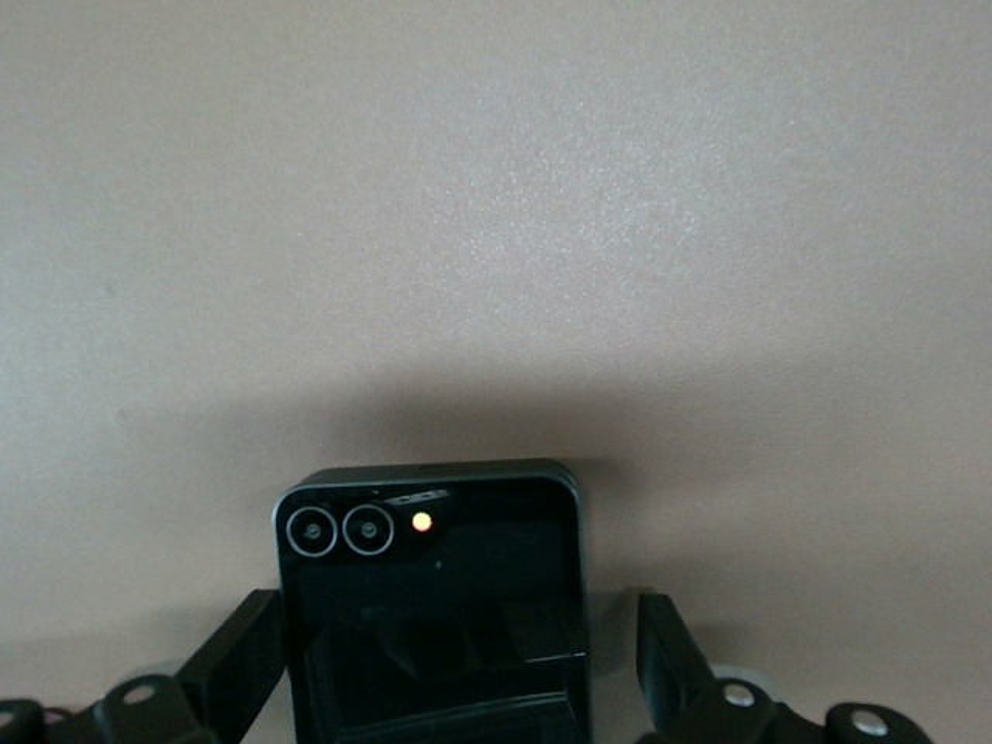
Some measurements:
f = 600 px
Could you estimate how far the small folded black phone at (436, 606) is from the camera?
about 5.4 inches
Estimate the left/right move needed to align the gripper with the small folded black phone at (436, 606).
0.2 inches left
